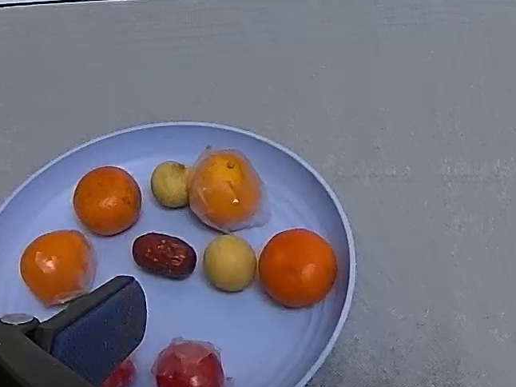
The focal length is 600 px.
Q1. Can you tell whether the orange fruit at (298, 264) is broader than 2 inches? Answer yes or no.
A1. No.

